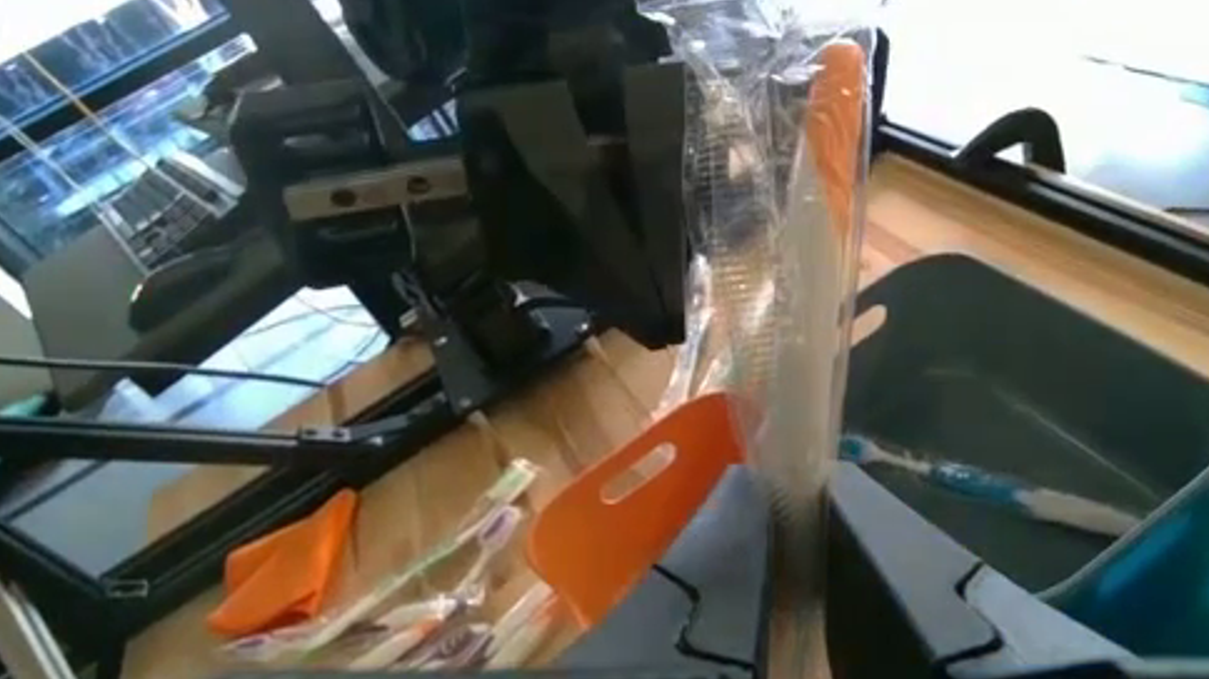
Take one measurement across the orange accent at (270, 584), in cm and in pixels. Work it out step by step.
True size: about 10.2 cm
Opposite edges: (207, 619), (343, 545)
Apparent size = sqrt((343 - 207)^2 + (619 - 545)^2) = 155 px
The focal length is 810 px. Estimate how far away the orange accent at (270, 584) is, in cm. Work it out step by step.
Depth = focal length * true size / apparent size = 810 * 10.2 / 155 = 53.3 cm
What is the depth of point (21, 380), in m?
3.030
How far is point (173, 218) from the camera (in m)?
1.031
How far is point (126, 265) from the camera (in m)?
1.022
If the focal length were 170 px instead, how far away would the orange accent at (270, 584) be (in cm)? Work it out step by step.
Depth = focal length * true size / apparent size = 170 * 10.2 / 155 = 11.2 cm
